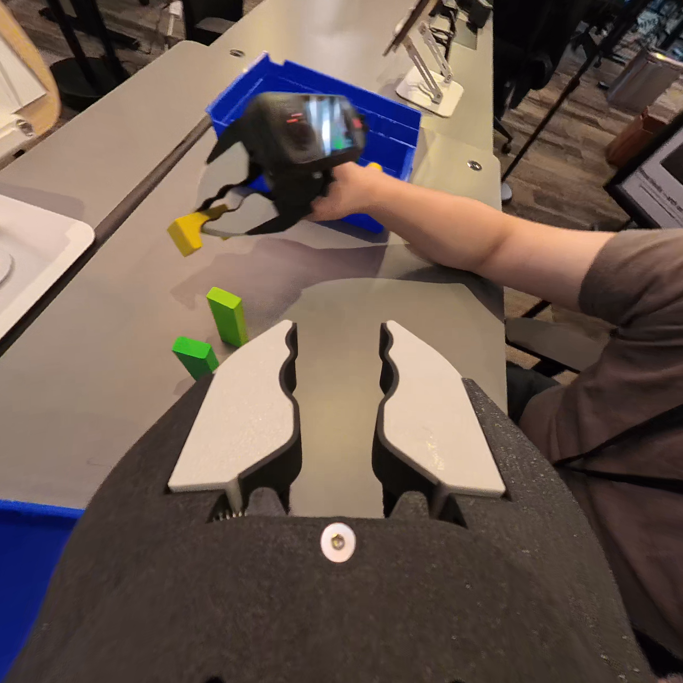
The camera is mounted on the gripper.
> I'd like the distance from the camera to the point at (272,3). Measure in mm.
Around 877 mm.
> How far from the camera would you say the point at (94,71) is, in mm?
1486 mm from the camera.
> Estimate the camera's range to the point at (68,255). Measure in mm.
The camera is 354 mm from the point at (68,255).
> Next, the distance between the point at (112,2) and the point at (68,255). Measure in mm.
My estimate is 2973 mm.
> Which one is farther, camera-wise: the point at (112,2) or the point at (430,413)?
I think the point at (112,2).
